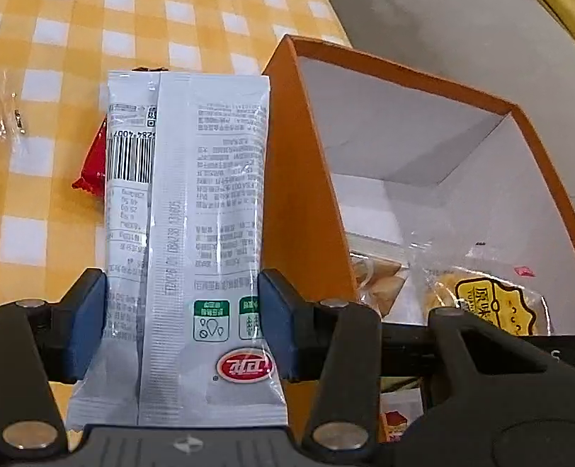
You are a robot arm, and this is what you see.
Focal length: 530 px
Input: Of the point at (39, 211) and the point at (347, 337), which lies nearer to the camera?
Output: Going with the point at (347, 337).
Input: Judging from the image, how far is the point at (144, 32) from the point at (360, 107), in cm?
Output: The distance is about 19.4 cm.
Input: What's the camera's distance to the point at (144, 32), in cm?
Output: 40.4 cm from the camera.
Input: how far away is the point at (524, 267) from the camera in this shot
(in cm)
Output: About 36.8 cm.
Input: What's the camera's distance to the point at (565, 163), in cm?
Output: Its depth is about 64.9 cm.
Input: Would the point at (215, 262) be farther from the viewpoint than the point at (360, 107)? Yes or no?
Output: No.
